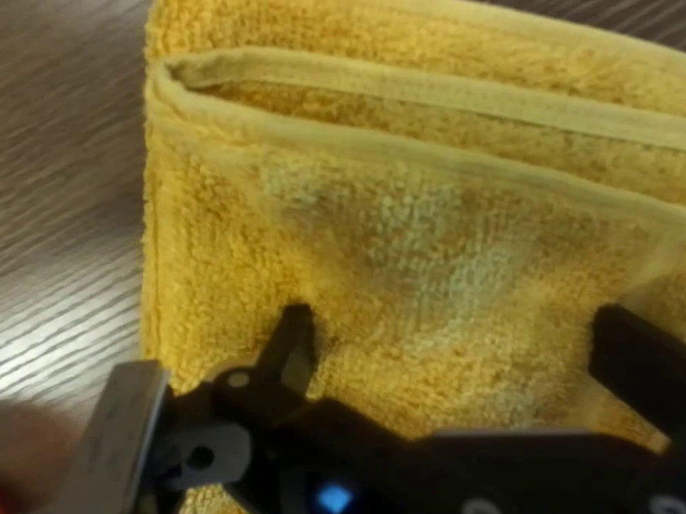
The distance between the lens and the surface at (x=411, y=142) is 12.8 cm.
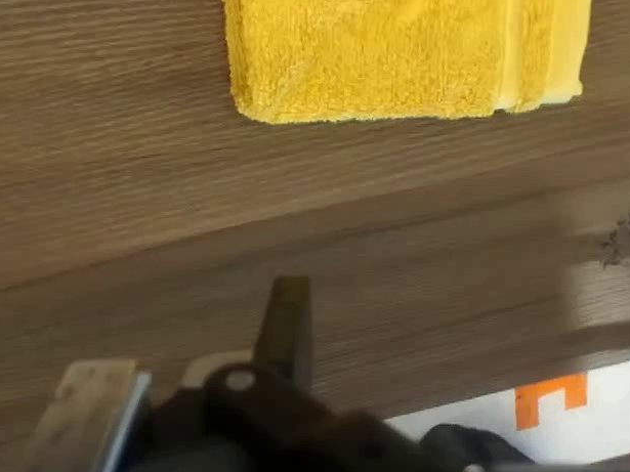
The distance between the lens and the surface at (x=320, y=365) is 45.9 cm.
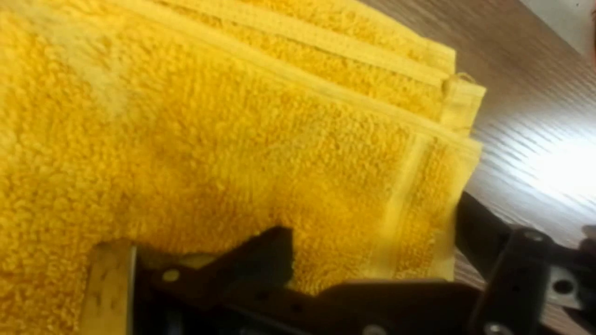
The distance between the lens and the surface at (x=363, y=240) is 14.0 cm.
